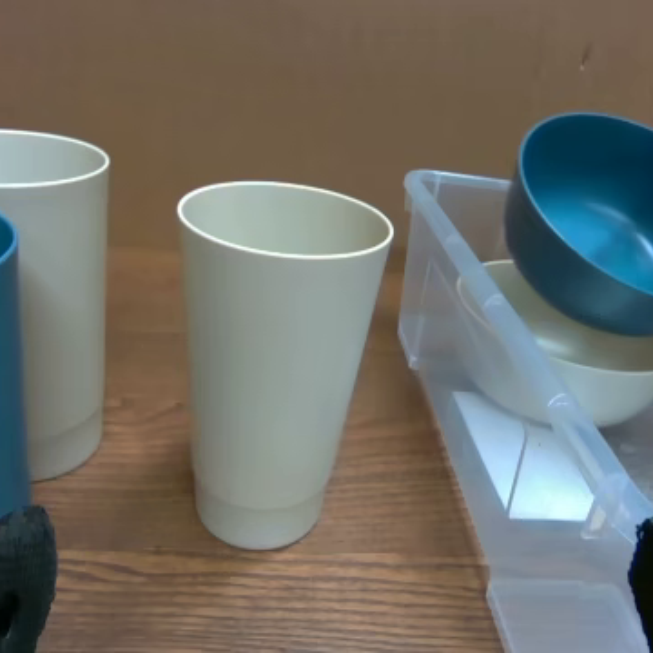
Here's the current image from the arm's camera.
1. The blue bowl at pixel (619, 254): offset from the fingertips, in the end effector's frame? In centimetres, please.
19.7 to the right, 6.8 down, 33.8 forward
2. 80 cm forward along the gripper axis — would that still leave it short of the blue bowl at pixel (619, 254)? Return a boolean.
False
